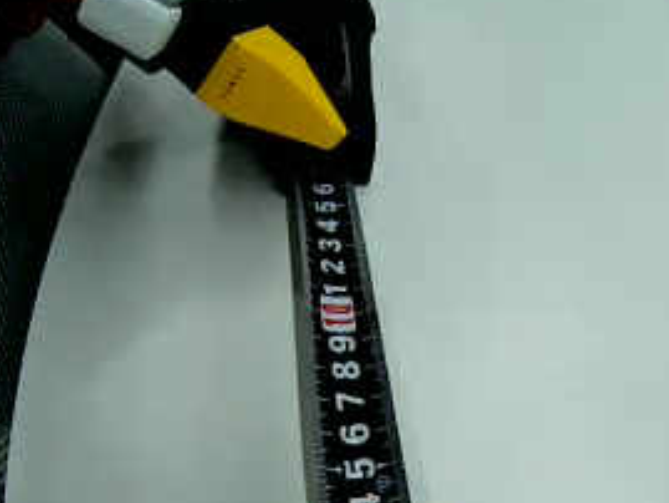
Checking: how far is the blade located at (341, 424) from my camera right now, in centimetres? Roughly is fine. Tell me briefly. It's roughly 13 centimeters from the lens.
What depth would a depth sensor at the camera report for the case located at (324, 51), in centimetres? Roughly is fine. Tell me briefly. It's about 19 centimeters away.
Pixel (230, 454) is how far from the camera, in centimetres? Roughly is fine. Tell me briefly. 14 centimeters or so.
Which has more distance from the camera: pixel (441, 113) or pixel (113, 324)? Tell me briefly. The more distant is pixel (441, 113).
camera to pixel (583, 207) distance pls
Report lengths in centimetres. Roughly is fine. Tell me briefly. It's about 19 centimeters away.
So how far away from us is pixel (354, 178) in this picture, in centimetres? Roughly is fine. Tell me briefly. The camera is 20 centimeters from pixel (354, 178).
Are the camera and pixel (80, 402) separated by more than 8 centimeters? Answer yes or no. Yes
